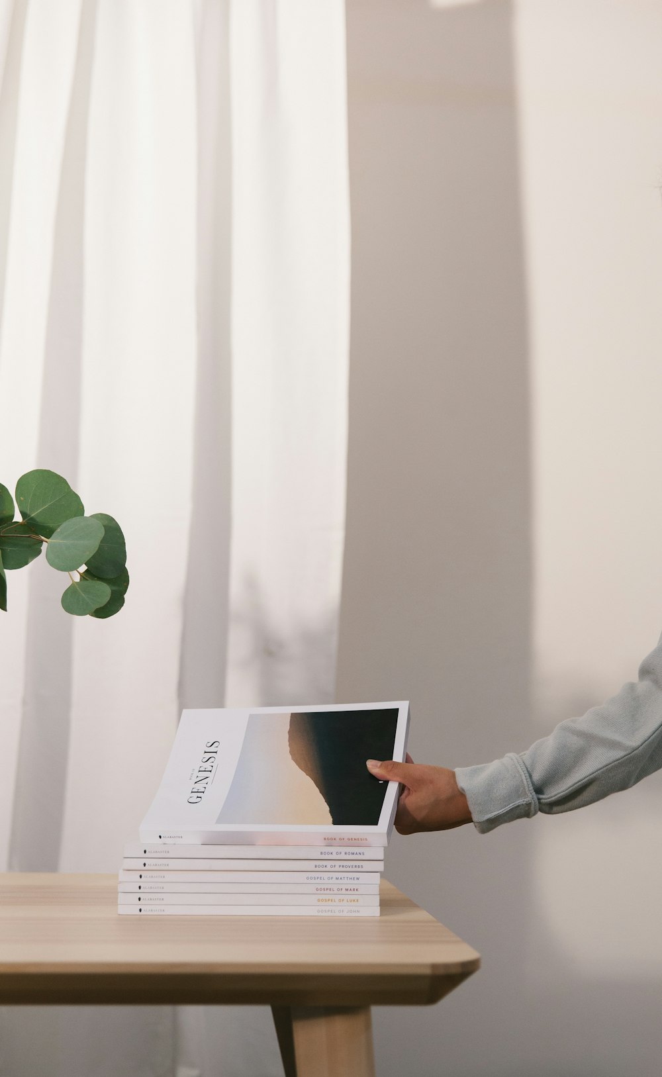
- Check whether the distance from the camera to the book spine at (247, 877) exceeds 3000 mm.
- No.
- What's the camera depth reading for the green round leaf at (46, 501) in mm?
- Approximately 1273 mm.
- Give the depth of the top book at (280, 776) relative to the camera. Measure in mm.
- Approximately 1221 mm.
